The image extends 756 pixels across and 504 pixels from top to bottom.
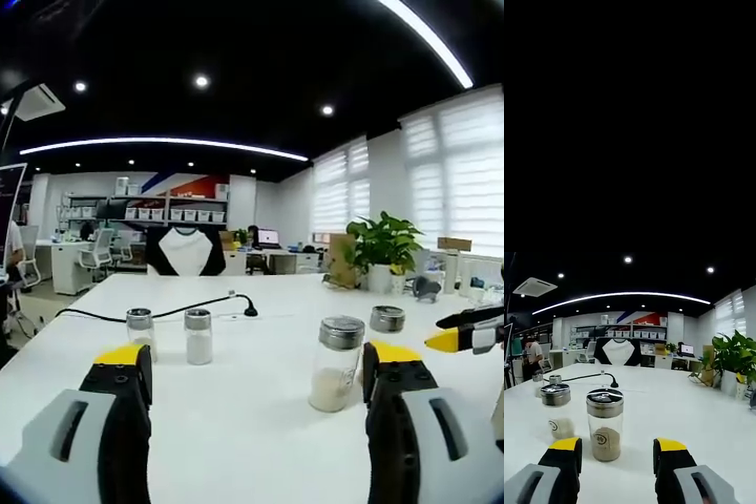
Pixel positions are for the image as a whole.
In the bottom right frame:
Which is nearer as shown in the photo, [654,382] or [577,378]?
[577,378]

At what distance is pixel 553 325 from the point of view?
5.054m

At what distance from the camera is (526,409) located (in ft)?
0.975

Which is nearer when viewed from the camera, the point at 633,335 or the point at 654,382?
the point at 654,382

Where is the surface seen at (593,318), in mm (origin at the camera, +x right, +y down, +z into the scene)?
(-1651, -2802, 5248)

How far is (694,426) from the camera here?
295mm

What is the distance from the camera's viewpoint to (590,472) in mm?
154

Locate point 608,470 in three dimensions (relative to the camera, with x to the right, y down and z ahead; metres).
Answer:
(-0.032, 0.153, 0.166)

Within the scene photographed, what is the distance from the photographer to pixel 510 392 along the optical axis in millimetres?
383

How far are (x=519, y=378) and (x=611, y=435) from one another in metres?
2.392

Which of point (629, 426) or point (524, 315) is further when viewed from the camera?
point (524, 315)

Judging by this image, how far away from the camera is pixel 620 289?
3.351m

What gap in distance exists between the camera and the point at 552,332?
512.8 centimetres

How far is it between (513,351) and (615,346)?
150.5 cm

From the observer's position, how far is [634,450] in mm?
217

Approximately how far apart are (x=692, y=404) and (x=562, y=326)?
21.977ft

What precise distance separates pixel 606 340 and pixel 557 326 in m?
5.496
